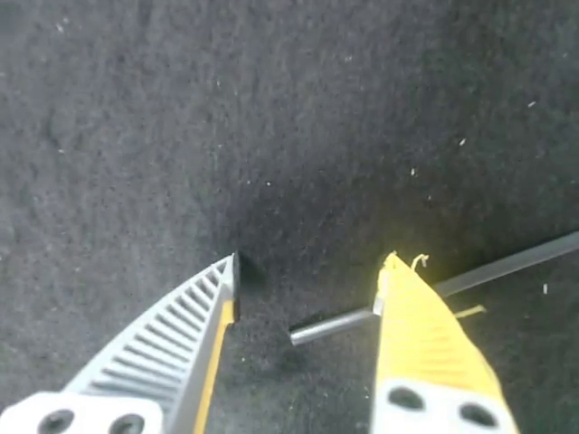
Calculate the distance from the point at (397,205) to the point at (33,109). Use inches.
4
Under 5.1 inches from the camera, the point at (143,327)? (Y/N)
Y
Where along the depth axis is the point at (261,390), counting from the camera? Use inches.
6
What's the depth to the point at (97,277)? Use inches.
5
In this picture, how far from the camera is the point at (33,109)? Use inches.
5
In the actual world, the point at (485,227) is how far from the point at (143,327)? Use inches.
4
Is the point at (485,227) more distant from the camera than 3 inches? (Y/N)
Y
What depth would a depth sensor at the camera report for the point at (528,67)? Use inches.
4
